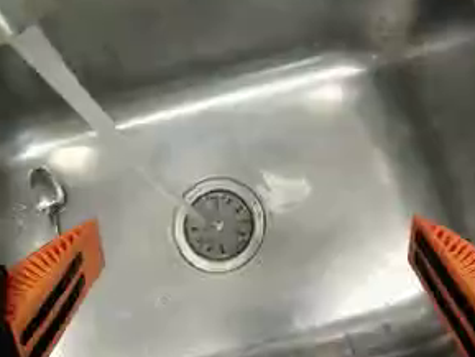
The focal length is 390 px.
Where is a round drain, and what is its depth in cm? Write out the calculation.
Location: (221, 239)
Endpoints: (218, 178), (218, 272)
Apparent size = 272 − 178 = 94 px
True size ≈ 11.2 cm
Distance = focal length × true size ÷ apparent size = 390 × 11.2 ÷ 94 = 46.5 cm
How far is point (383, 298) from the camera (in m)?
0.436
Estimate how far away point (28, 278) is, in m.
0.134
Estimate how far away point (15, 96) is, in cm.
43.5
